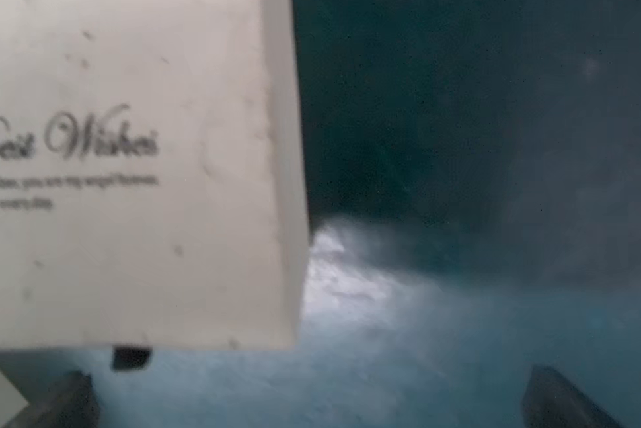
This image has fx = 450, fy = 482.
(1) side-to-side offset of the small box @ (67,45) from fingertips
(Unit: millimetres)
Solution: 37 millimetres to the left
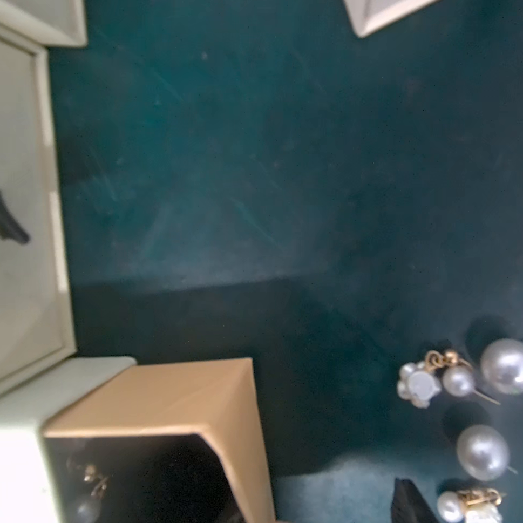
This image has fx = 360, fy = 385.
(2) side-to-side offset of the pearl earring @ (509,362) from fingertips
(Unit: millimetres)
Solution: 51 millimetres to the right
